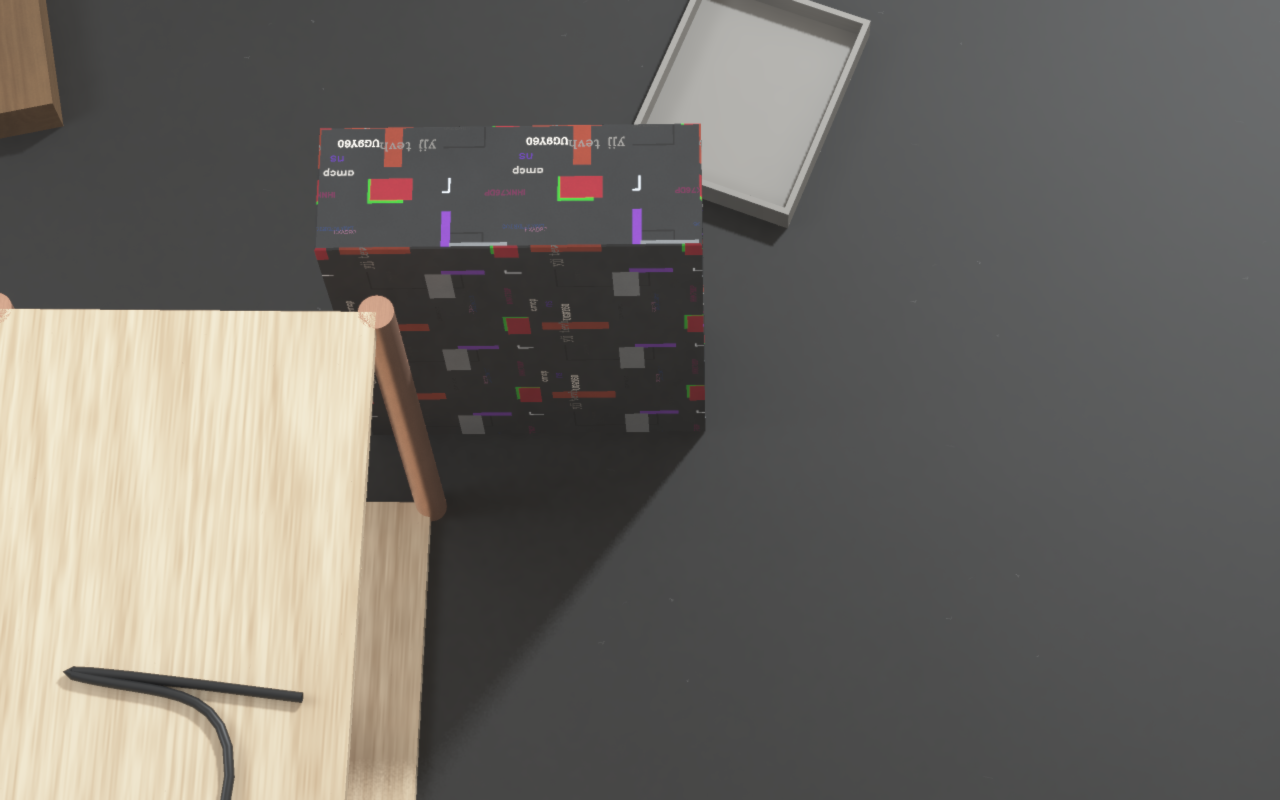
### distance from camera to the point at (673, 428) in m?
1.37

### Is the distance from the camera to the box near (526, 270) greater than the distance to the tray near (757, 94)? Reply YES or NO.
NO

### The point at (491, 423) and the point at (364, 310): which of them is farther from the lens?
point at (491, 423)

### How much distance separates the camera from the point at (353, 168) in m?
1.19

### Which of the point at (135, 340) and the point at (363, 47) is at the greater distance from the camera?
point at (363, 47)

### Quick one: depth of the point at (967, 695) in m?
1.32

